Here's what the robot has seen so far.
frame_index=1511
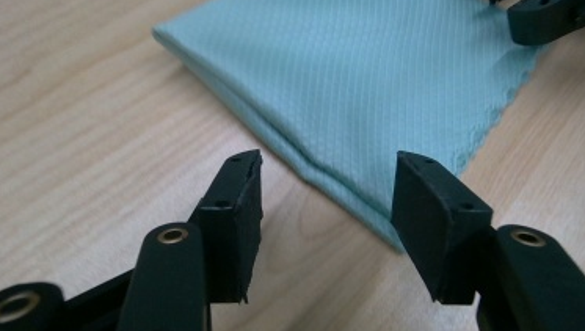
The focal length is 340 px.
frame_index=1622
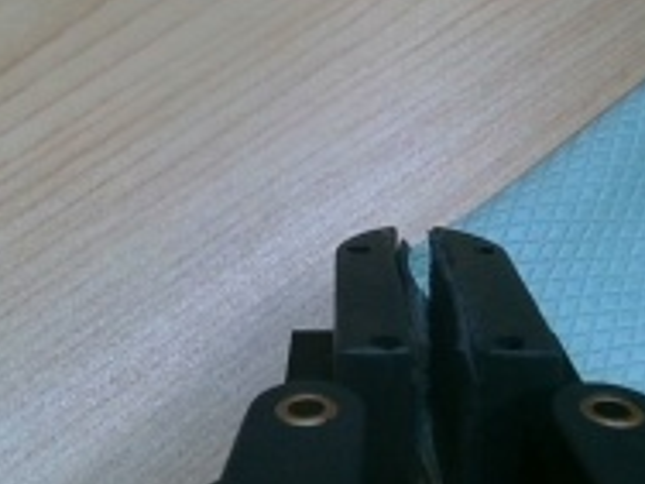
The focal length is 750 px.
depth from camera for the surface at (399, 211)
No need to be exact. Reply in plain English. Depth: 13 cm.
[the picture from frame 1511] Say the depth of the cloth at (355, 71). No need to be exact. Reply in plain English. Roughly 14 cm from the viewpoint.
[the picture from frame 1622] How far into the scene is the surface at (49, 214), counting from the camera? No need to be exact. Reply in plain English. Estimated at 13 cm.
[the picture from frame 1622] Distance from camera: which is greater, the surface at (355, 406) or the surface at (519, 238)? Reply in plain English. Looks like the surface at (519, 238).
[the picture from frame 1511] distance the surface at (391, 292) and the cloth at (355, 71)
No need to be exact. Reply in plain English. Roughly 9 cm in a straight line.
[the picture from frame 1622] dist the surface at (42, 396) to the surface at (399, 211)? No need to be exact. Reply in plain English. 6 cm
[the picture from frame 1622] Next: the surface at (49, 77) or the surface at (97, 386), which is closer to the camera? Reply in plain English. That would be the surface at (97, 386).
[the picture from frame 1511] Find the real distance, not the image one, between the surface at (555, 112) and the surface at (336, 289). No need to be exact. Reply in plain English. That's roughly 12 cm.
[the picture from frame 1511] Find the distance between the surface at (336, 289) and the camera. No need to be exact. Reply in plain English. The depth is 11 cm.
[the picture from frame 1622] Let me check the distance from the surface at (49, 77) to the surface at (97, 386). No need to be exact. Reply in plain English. It comes to 6 cm.
